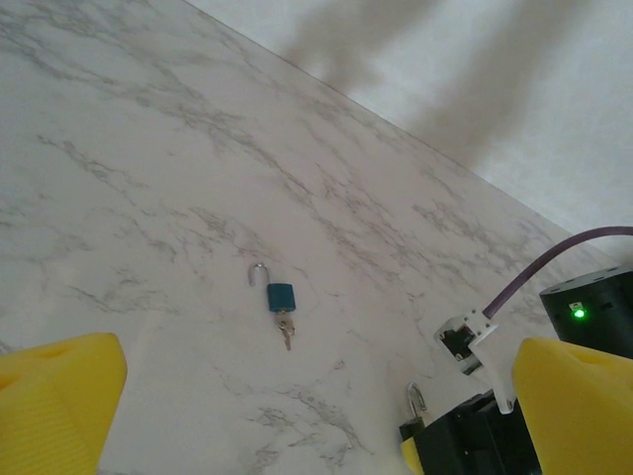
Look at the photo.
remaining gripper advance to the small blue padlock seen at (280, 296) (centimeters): 21.3
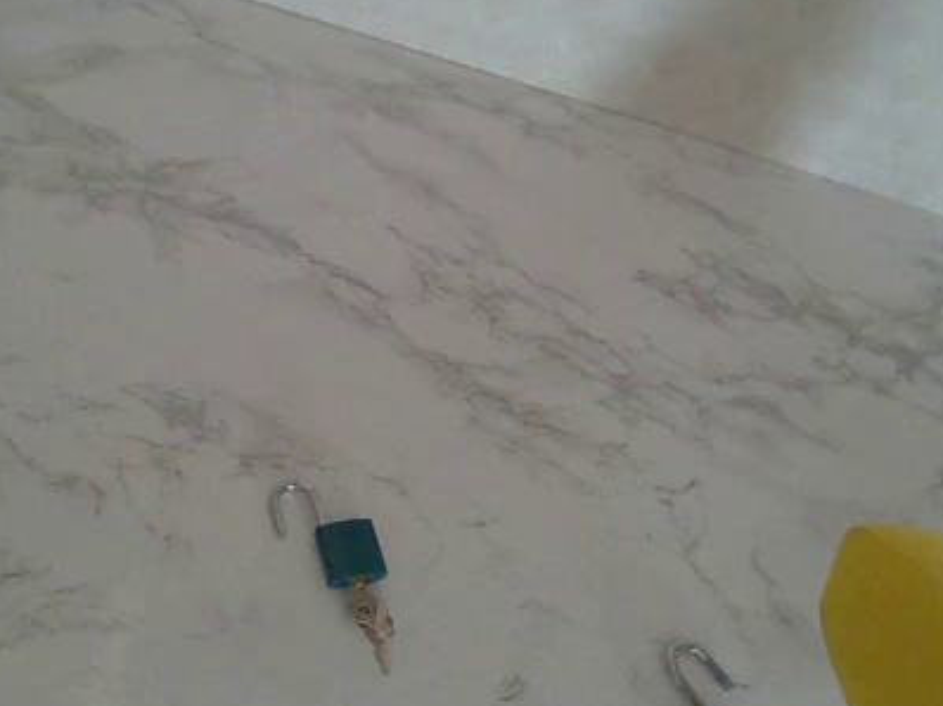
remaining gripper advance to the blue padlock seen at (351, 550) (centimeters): 20.4
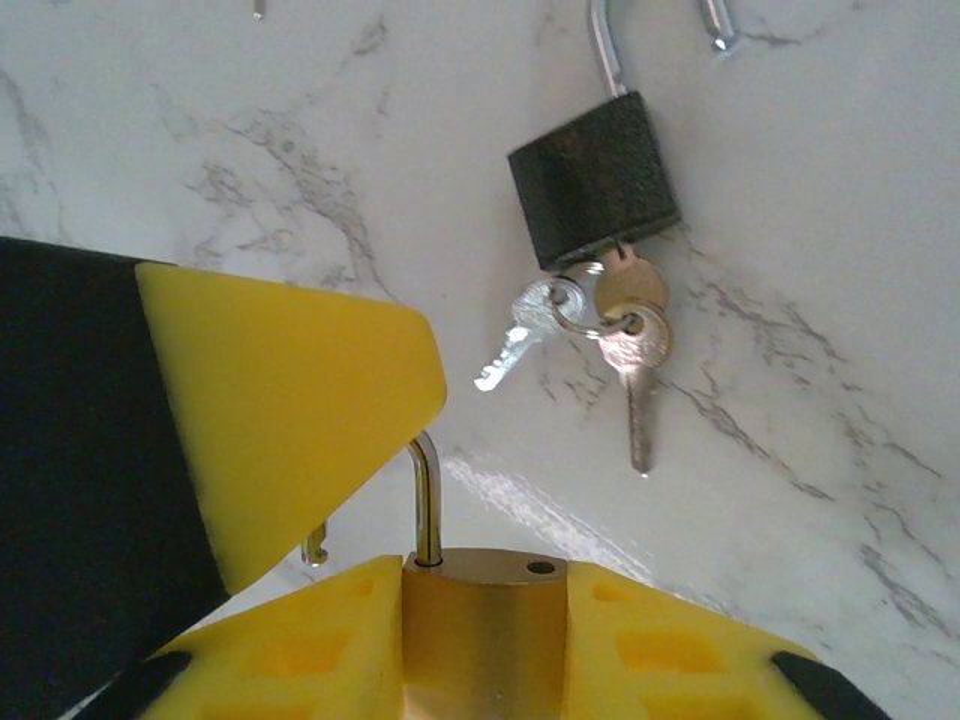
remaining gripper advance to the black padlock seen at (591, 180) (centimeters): 5.8
